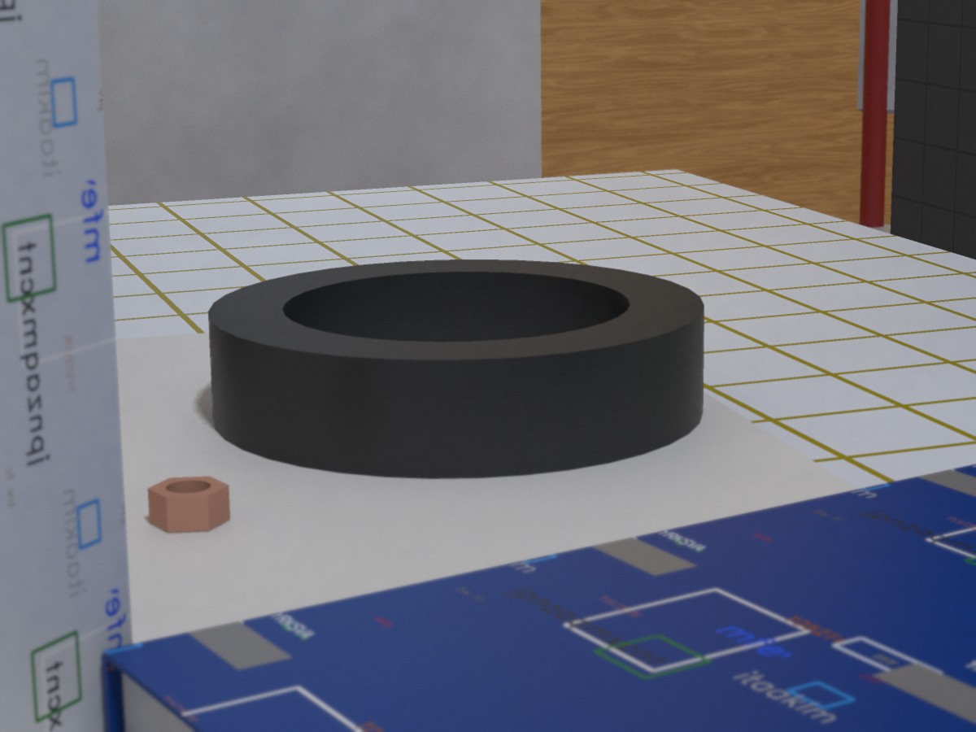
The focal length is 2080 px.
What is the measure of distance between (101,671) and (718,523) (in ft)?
0.338

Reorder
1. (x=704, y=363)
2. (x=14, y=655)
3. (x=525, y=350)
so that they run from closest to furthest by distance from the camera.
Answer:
(x=14, y=655), (x=525, y=350), (x=704, y=363)

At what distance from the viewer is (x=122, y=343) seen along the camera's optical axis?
0.531 m

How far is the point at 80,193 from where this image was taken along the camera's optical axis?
0.886 ft

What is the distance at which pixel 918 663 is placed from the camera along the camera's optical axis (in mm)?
273

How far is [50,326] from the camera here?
268 mm

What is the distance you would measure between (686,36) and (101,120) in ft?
10.191

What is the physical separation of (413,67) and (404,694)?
0.748m

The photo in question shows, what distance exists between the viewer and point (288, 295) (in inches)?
18.38

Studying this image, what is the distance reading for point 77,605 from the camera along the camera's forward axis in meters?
0.278

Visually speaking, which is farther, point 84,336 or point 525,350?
point 525,350

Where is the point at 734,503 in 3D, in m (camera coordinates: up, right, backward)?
(-0.026, 0.046, -0.390)

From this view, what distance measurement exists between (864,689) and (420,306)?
0.244 m

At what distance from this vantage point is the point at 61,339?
270mm

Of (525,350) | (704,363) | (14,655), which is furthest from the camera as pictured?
(704,363)

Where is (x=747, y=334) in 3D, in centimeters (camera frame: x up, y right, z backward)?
(0.8, 6.8, -54.1)

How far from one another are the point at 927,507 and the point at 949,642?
0.062m

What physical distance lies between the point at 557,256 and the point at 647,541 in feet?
1.106

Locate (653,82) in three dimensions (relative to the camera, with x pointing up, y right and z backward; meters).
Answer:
(0.452, 0.264, -3.313)

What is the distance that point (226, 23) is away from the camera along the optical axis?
954 mm

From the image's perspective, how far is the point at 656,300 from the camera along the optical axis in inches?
17.96
